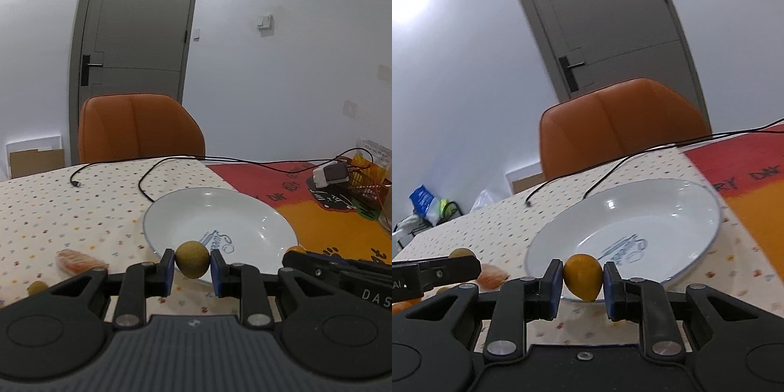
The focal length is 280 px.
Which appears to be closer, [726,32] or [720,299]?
[720,299]

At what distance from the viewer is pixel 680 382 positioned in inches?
1.76

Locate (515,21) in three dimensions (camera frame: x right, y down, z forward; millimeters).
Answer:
(-437, -1068, 1440)

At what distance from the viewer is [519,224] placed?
462mm

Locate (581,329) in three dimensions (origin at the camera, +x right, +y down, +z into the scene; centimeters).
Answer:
(-0.5, 11.0, 21.5)

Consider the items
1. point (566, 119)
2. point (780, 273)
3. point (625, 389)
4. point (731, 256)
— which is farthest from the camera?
point (566, 119)

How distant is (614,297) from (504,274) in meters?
0.264

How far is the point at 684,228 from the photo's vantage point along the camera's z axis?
27.4cm

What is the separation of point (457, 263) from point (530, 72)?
5.464 feet

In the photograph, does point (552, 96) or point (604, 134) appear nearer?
point (604, 134)

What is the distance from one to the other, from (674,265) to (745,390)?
0.676ft

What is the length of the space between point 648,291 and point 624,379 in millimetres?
44

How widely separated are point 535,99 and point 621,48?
23.98 inches

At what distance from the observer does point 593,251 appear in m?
0.305

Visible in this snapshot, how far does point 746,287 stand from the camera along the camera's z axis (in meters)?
0.186

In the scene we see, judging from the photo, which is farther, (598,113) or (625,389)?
(598,113)

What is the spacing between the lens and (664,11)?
1382 mm

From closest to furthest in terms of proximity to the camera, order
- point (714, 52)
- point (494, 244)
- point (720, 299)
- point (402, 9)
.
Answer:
1. point (720, 299)
2. point (494, 244)
3. point (714, 52)
4. point (402, 9)

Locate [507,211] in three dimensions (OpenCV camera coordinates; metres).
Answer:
(-0.162, 0.030, 0.546)

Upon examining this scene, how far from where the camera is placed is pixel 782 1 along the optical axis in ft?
1.801

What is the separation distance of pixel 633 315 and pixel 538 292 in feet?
0.115

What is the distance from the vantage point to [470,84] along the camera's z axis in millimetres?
1598

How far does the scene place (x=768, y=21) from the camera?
0.668m
